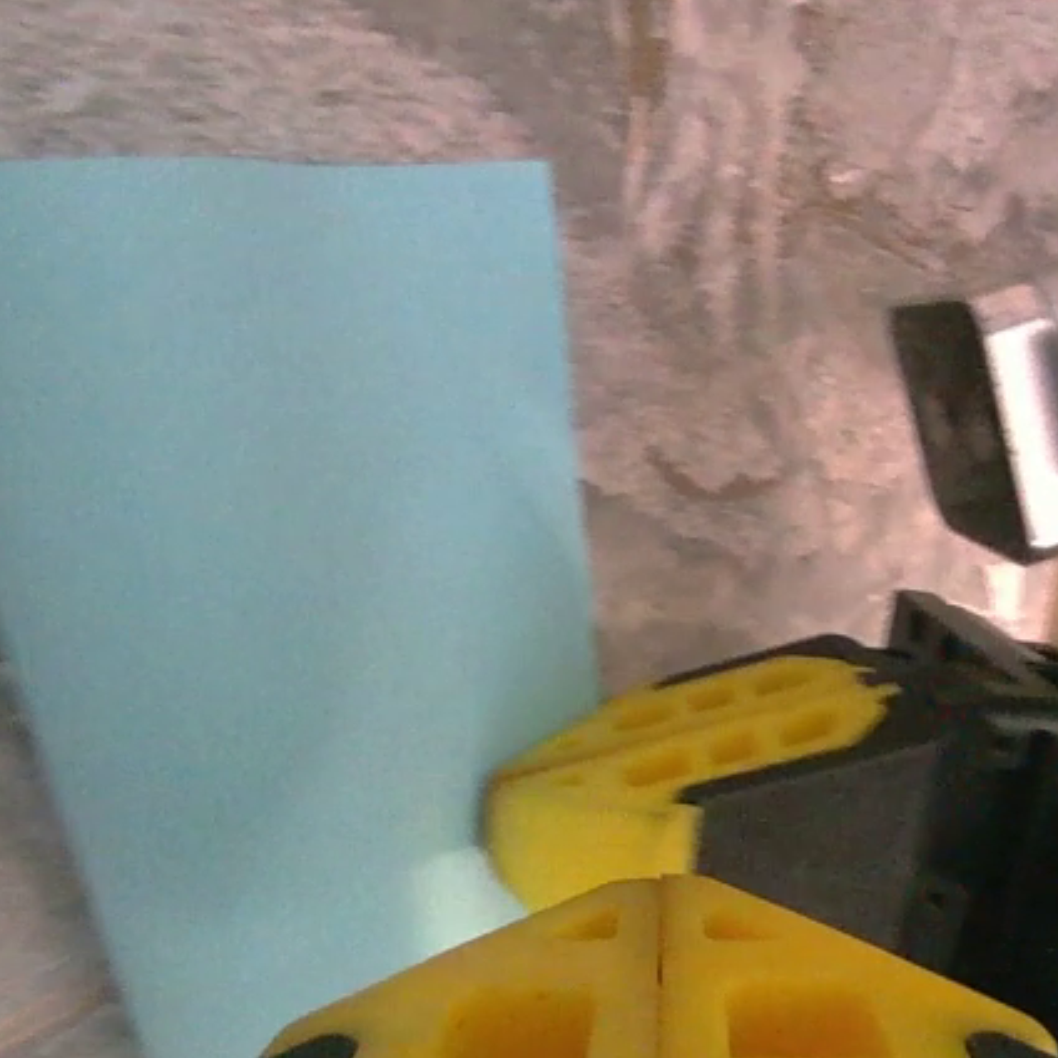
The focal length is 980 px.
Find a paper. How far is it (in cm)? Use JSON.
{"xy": [242, 404], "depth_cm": 11.5}
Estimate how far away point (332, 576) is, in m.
0.129
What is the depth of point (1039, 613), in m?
0.342
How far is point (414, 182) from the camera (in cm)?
12.7
